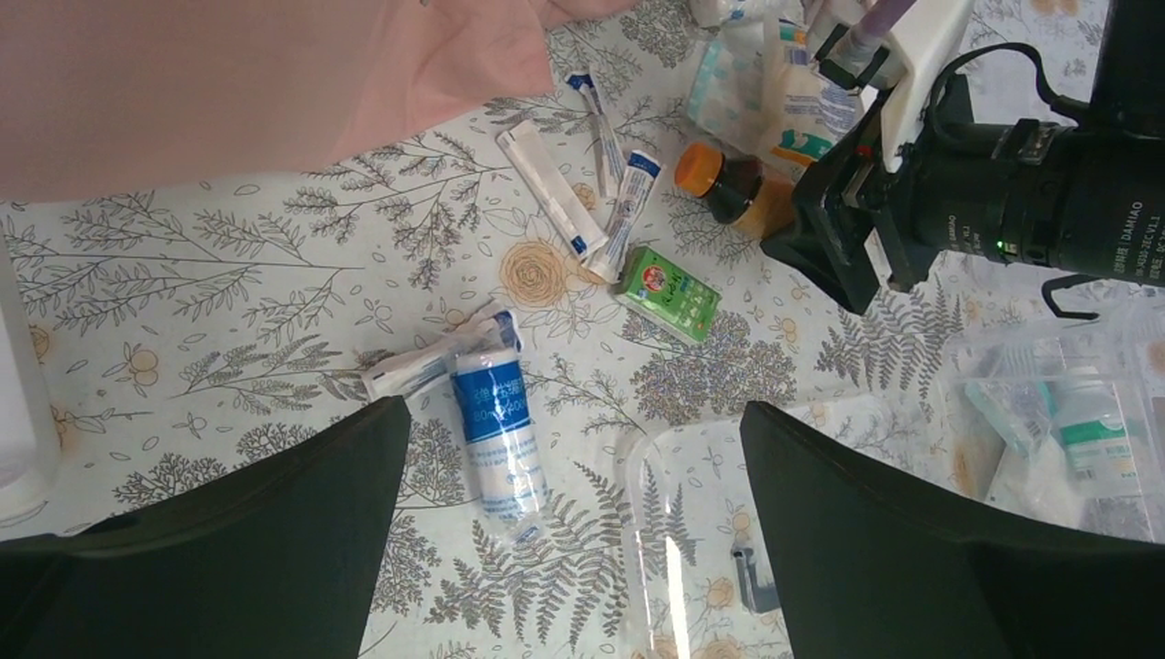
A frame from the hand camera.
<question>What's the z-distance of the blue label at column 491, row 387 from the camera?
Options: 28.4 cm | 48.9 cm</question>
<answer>28.4 cm</answer>
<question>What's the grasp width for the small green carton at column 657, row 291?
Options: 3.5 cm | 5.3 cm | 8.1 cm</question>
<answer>3.5 cm</answer>
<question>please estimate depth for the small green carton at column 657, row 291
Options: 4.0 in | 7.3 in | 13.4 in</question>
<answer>13.4 in</answer>
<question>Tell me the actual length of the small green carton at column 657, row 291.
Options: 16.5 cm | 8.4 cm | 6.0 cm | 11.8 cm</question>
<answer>6.0 cm</answer>
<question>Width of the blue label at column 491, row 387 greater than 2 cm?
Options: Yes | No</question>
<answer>Yes</answer>
